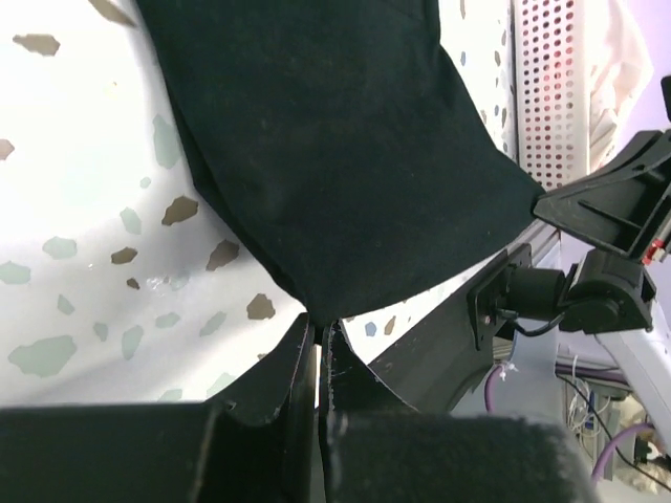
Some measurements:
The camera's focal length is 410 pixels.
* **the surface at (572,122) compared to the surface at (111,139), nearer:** The surface at (111,139)
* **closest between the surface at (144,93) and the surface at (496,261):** The surface at (144,93)
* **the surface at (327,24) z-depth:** 241 mm
